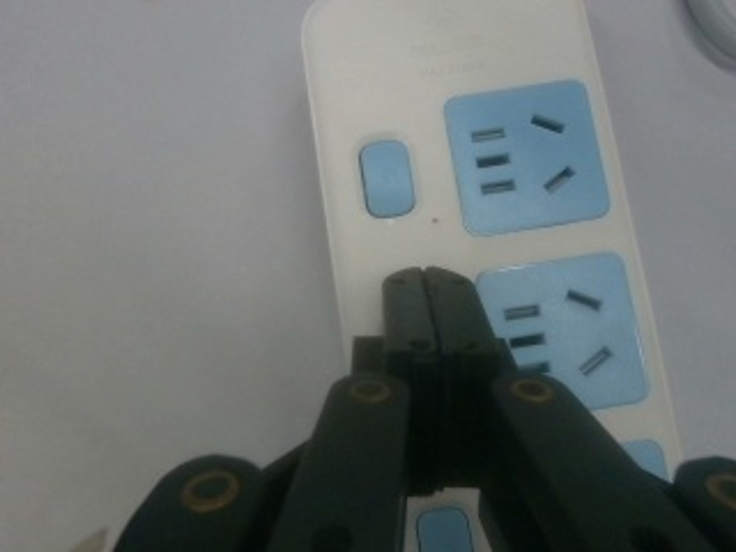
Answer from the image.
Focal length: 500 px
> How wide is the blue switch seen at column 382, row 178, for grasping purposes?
Close to 11 millimeters.
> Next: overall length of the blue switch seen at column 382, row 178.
Roughly 19 millimeters.
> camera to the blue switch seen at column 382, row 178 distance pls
That's 117 millimeters.
